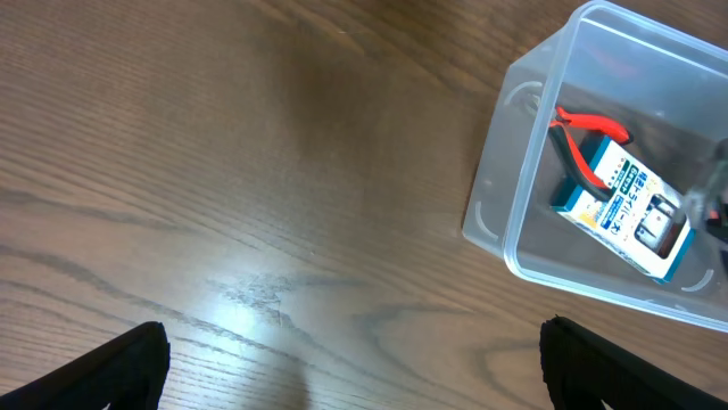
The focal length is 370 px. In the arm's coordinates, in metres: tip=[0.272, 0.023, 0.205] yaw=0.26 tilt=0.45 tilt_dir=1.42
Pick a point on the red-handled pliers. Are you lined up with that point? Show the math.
Red-handled pliers: at (587, 121)
Going straight down, the gripper lands at: (316, 234)
Error right in the picture ≈ 0.243 m
Error up in the picture ≈ 0.101 m
Picture right, in the arm's axes = (cos(yaw), sin(yaw)) = (cos(0.26), sin(0.26)) = (0.966, 0.257)
Picture up, in the arm's axes = (-sin(yaw), cos(yaw)) = (-0.257, 0.966)
Move = error right × picture right + error up × picture up = 0.243 × (0.966, 0.257) + 0.101 × (-0.257, 0.966) = (0.209, 0.160) m
Target = tip + move = (0.272, 0.023) + (0.209, 0.160) = (0.481, 0.183) m
Distance to move = √(0.209² + 0.160²) = 0.263 m
Lined up (within 0.02 m)? 0.263 ≥ 0.02, so no
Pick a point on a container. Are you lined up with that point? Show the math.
Container: at (618, 67)
Going straight down, the gripper lands at: (316, 234)
Error right in the picture ≈ 0.238 m
Error up in the picture ≈ 0.137 m
Picture right, in the arm's axes = (cos(yaw), sin(yaw)) = (cos(0.26), sin(0.26)) = (0.966, 0.257)
Picture up, in the arm's axes = (-sin(yaw), cos(yaw)) = (-0.257, 0.966)
Move = error right × picture right + error up × picture up = 0.238 × (0.966, 0.257) + 0.137 × (-0.257, 0.966) = (0.195, 0.194) m
Target = tip + move = (0.272, 0.023) + (0.195, 0.194) = (0.467, 0.217) m
Distance to move = √(0.195² + 0.194²) = 0.275 m
Lined up (within 0.02 m)? 0.275 ≥ 0.02, so no
